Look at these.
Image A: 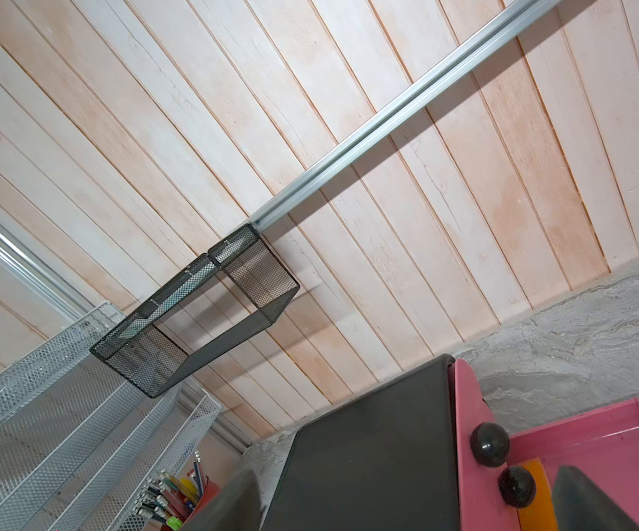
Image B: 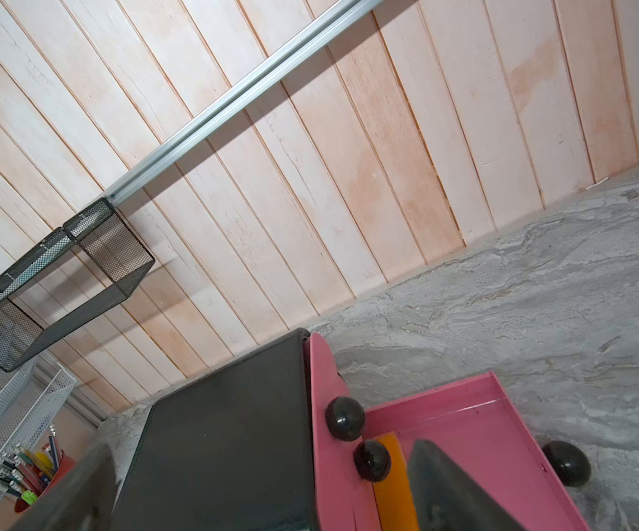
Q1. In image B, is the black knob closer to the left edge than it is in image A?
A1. yes

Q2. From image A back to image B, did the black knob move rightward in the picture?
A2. no

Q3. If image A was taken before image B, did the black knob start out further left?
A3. no

